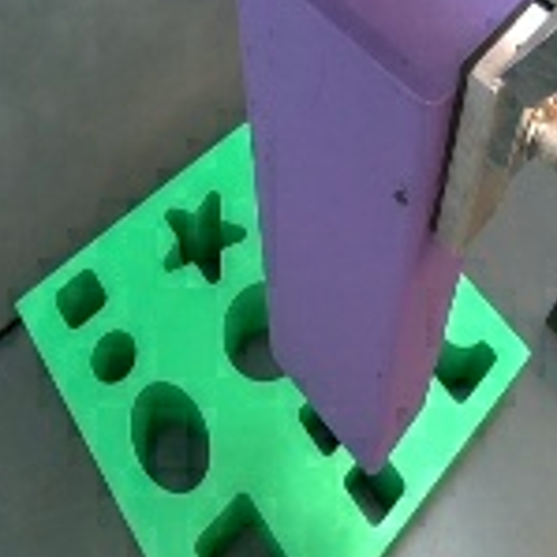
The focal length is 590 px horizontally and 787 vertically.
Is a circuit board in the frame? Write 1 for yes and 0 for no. 0
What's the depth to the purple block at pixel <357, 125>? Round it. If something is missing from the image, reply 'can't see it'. 5 in
